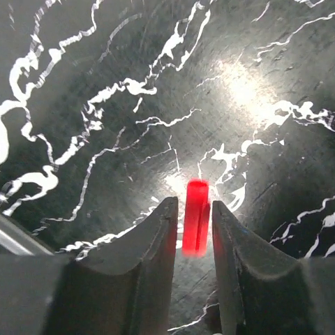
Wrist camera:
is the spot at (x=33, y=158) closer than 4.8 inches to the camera no
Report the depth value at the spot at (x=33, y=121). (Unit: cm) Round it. 23 centimetres
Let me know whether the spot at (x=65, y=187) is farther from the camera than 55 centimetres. no
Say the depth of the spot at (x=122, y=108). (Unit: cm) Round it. 22 centimetres
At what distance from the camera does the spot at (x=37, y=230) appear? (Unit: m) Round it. 0.25 metres
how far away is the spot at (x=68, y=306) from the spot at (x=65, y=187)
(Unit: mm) 209 millimetres
